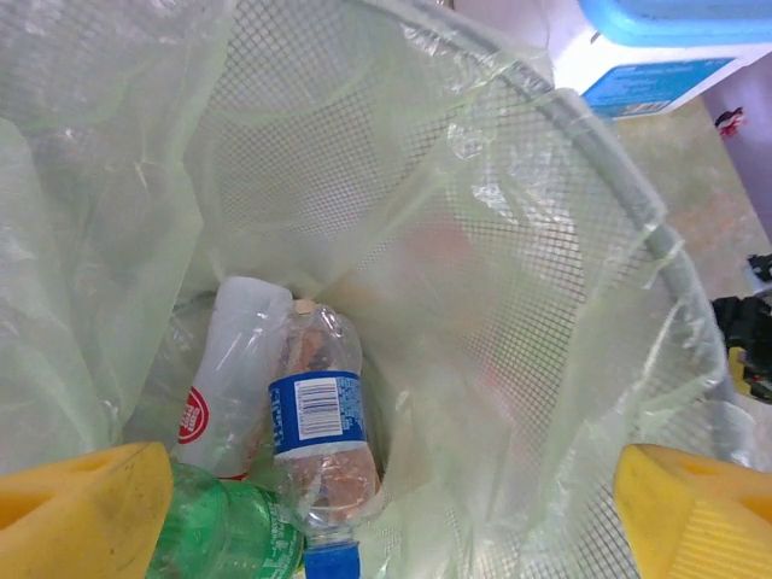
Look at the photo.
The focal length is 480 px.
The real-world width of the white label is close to 1.0 in.
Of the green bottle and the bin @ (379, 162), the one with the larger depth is the green bottle.
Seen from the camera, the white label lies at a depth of 10.9 in.
